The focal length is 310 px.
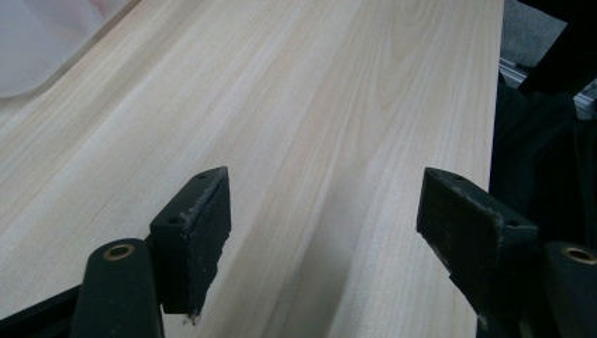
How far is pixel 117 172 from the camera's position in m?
0.131

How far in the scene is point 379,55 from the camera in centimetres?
19.3

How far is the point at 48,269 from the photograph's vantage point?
0.366 feet

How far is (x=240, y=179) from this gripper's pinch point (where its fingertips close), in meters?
0.045

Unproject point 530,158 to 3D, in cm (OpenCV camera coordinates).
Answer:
(18.2, -0.9, 23.9)

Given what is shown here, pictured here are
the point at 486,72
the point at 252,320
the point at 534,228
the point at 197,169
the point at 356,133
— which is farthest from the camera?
the point at 486,72

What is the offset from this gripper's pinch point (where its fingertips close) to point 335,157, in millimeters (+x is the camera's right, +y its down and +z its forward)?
(9, -14, 41)

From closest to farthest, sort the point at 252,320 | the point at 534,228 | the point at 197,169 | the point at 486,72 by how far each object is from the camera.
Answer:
the point at 534,228 → the point at 252,320 → the point at 197,169 → the point at 486,72

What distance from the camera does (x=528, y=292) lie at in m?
0.065

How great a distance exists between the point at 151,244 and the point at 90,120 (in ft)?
0.339

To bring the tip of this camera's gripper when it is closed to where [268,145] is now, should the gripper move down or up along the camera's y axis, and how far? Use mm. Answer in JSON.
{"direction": "up", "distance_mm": 19}

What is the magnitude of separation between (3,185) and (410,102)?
0.650 ft

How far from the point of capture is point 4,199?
0.119 metres

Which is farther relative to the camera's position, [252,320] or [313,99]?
[313,99]

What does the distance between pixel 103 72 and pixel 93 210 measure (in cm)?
7.2

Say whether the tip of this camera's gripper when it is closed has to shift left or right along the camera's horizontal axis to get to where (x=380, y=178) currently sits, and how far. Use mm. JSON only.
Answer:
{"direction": "right", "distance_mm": 32}

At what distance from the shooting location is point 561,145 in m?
0.247

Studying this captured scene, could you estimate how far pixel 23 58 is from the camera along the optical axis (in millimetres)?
122

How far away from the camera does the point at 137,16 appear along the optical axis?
171mm

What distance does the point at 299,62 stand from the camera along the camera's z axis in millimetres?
177

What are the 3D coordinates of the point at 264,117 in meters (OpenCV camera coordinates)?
(-0.018, -0.026, 0.157)

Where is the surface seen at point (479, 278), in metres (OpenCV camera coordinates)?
(0.042, 0.025, 0.070)

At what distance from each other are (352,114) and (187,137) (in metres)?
0.087

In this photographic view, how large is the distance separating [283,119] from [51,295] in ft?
0.389

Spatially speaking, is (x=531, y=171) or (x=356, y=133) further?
(x=531, y=171)

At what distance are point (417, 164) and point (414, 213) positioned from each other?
0.092 feet

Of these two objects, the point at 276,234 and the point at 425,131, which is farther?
the point at 425,131
